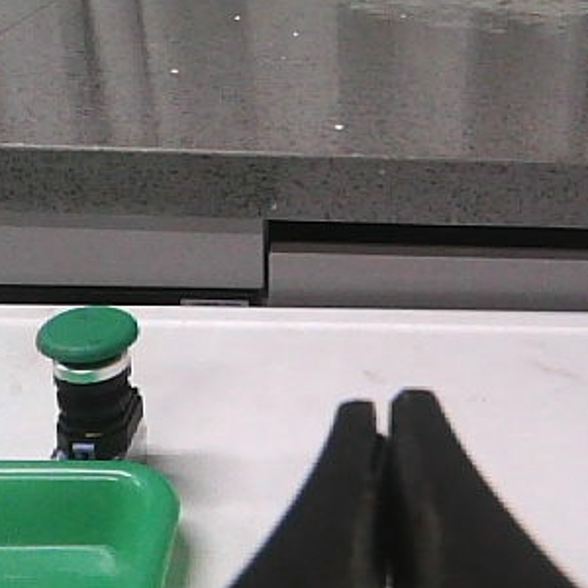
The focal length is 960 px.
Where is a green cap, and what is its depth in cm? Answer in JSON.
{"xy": [93, 336], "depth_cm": 38.6}
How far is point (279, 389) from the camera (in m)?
0.490
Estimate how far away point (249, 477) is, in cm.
42.6
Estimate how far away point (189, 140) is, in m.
0.538
